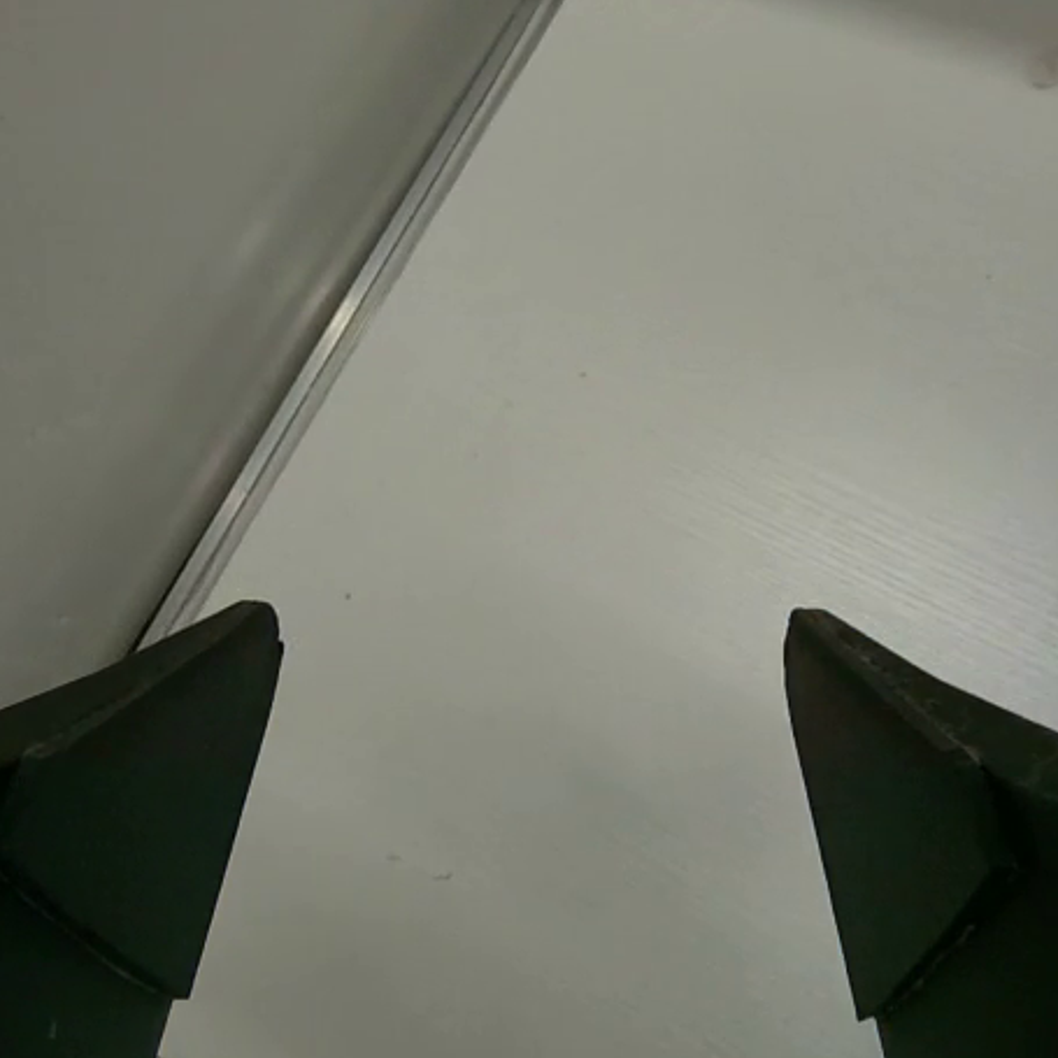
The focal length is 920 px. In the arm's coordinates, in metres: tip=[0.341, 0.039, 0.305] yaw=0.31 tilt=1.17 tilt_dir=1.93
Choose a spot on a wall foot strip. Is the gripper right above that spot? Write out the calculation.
Wall foot strip: pixel (356, 317)
Going straight down, the gripper lands at: (620, 736)
Error right in the image ~ -0.147 m
Error up in the image ~ 0.231 m
Image right, in the arm's axes = (cos(yaw), sin(yaw)) = (cos(0.31), sin(0.31)) = (0.952, 0.305)
Image up, in the arm's axes = (-sin(yaw), cos(yaw)) = (-0.305, 0.952)
Move = error right * image right + error up * image up = -0.147 * (0.952, 0.305) + 0.231 * (-0.305, 0.952) = (-0.210, 0.175) m
Target = tip + move = (0.341, 0.039) + (-0.210, 0.175) = (0.131, 0.214) m
Distance to move = sqrt((-0.210)**2 + 0.175**2) = 0.273 m
Lined up (within 0.02 m)? 0.273 >= 0.02, so no
